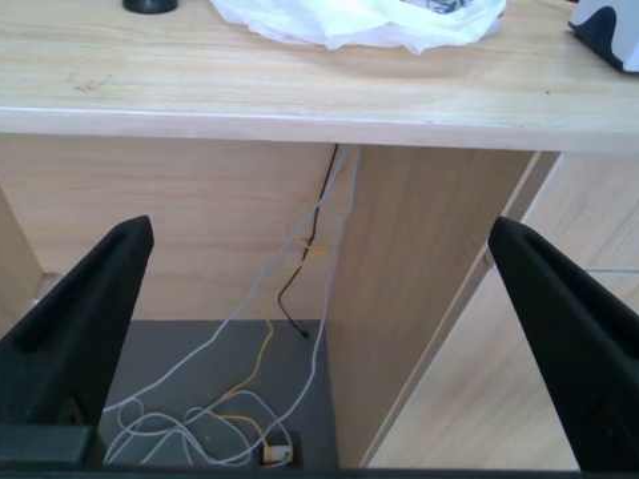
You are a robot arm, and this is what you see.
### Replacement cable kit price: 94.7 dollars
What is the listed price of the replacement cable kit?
94.7 dollars

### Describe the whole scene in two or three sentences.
A light wooden tabletop holds a crumpled white plastic bag, with parts of other objects at the top edge of the view. Below it, white, yellow and black cables hang down against wooden panels, and some lie tangled on a dark grey floor. Two black gripper fingers reach in from the left and right sides.

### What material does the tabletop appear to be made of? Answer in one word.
Wood

### As seen in the photo, which lies farther from the camera: point [221, 278] or point [56, 85]?
Point [221, 278], by depth.

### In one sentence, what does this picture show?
It shows a gripper's view of a light wooden desk with a white plastic bag on top and loose cables hanging down to the floor beneath it.

### How far away does point [334, 81] sit from the point where this was shot?
The depth is 34.1 cm.

